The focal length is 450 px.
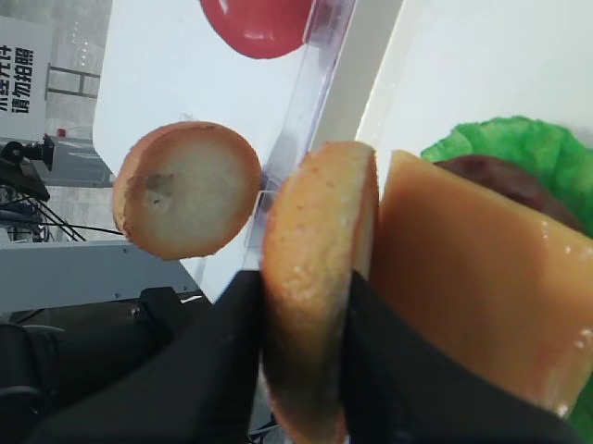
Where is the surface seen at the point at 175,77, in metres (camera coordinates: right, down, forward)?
(-0.120, -0.127, 0.443)

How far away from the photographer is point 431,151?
0.19 meters

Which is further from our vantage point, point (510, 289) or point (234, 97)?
point (234, 97)

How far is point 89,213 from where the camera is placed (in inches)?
138.21

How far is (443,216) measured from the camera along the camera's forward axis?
0.488 feet

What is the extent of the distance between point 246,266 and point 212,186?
7.9 centimetres

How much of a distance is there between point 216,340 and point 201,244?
222mm

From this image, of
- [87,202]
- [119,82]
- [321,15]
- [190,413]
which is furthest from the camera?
[87,202]

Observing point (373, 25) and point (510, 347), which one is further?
point (373, 25)

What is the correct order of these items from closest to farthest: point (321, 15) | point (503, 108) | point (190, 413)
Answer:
1. point (190, 413)
2. point (503, 108)
3. point (321, 15)

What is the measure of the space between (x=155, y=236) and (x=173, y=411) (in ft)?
0.75

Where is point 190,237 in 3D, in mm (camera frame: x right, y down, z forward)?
(-70, 19, 292)

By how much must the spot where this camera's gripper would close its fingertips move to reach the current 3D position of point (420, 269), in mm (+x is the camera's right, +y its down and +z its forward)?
(42, -4, 31)

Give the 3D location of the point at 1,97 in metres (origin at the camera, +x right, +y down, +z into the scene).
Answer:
(-1.513, -0.560, 2.316)

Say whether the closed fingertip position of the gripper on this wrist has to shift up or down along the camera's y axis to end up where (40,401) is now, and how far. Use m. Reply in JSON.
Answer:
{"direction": "down", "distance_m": 0.120}

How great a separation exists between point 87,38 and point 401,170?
13.006 feet

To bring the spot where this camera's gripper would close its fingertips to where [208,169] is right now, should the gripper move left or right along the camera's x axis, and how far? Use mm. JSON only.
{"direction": "left", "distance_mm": 57}

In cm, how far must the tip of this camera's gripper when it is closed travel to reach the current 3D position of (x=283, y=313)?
2.1

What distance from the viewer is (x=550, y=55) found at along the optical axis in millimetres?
182

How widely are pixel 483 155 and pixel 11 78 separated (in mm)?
2709

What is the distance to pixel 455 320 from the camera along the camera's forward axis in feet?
0.47

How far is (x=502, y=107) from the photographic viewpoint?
197 millimetres

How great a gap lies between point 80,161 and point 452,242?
117.6 cm

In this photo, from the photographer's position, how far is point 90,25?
3477mm

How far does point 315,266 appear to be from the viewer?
0.10m

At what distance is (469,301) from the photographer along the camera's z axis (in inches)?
5.54

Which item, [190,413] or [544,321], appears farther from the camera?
[544,321]
